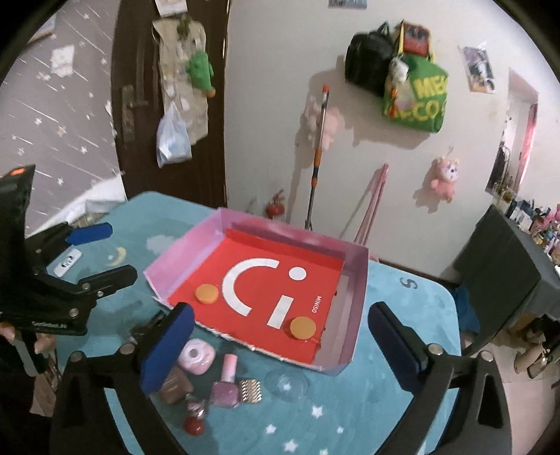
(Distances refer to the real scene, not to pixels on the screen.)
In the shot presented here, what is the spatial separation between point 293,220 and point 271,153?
0.496m

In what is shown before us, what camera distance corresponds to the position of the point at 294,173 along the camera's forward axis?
1310mm

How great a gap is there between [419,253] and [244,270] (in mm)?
1338

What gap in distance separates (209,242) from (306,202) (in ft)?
3.456

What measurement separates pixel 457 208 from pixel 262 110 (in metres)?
1.349

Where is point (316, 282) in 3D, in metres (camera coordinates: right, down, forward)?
(0.066, 0.072, 0.380)

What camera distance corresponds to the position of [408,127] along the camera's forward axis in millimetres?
871

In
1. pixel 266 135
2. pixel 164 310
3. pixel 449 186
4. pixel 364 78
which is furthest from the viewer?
pixel 266 135

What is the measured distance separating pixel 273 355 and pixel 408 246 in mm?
1354

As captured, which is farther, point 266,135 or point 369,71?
point 266,135

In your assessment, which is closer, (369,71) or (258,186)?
(369,71)

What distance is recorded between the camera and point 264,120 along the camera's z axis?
1.171 m

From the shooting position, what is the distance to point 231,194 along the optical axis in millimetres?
1604

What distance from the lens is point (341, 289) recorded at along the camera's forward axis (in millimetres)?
374

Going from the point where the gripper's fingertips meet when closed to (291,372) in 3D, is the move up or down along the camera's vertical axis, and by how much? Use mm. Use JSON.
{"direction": "down", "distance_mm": 140}

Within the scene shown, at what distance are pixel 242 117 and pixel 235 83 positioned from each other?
241 mm

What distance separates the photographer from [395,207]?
3.818ft

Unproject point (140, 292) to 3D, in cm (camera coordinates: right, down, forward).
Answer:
(-26.0, 9.3, 33.0)

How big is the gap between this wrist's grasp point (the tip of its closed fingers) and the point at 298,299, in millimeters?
233

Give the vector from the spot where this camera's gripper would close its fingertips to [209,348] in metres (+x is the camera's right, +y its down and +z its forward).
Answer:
(-0.097, 0.105, 0.125)

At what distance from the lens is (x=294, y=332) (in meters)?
0.285

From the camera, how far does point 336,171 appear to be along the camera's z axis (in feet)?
3.916

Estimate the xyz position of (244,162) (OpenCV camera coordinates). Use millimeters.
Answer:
(-248, -554, 1398)

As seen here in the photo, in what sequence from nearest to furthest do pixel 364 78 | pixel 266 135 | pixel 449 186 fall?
pixel 364 78 < pixel 449 186 < pixel 266 135

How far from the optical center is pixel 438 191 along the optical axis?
0.904 m

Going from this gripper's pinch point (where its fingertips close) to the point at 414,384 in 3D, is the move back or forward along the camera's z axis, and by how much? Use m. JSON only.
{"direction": "back", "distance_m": 0.074}

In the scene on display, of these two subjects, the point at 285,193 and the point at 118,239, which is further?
the point at 285,193
